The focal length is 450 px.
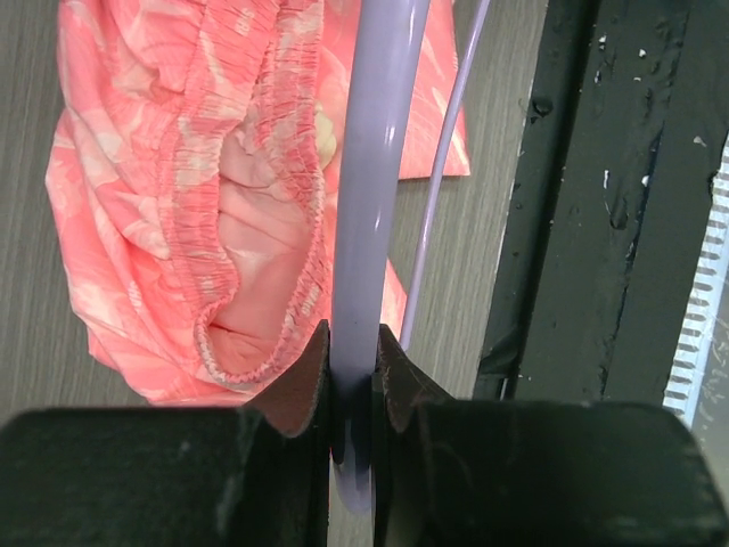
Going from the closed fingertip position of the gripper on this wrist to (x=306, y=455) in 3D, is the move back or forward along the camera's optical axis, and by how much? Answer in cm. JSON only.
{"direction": "back", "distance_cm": 8.4}

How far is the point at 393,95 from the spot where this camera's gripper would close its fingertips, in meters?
0.088

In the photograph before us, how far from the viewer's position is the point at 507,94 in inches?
11.91

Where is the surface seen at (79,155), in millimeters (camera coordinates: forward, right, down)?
(259, -168, -70)

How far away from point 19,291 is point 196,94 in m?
0.182

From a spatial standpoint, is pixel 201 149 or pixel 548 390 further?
pixel 548 390

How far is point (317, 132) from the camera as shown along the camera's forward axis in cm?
25.0

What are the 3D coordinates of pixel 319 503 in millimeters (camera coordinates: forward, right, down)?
(87, -9, 44)

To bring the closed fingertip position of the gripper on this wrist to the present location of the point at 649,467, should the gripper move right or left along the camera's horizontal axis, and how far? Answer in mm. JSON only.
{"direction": "right", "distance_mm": 24}

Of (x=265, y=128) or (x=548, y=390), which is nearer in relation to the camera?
(x=265, y=128)

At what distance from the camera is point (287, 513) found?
0.197 ft

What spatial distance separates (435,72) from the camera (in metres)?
0.268

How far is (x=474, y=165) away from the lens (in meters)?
0.304

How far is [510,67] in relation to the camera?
302mm

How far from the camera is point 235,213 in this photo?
0.871 ft

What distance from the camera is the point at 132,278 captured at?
0.865 ft

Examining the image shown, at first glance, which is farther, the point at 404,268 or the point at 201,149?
the point at 404,268

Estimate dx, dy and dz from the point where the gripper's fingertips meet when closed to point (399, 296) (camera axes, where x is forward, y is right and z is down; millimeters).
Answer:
(138, 25, -5)

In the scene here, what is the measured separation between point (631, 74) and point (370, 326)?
1.022 feet

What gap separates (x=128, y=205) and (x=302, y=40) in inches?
5.73

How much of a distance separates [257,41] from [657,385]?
1.148ft

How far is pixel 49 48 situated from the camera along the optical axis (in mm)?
296

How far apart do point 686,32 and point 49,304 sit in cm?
47.0

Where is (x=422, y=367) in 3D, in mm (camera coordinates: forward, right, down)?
(307, 39, 63)

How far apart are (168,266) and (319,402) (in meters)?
0.209
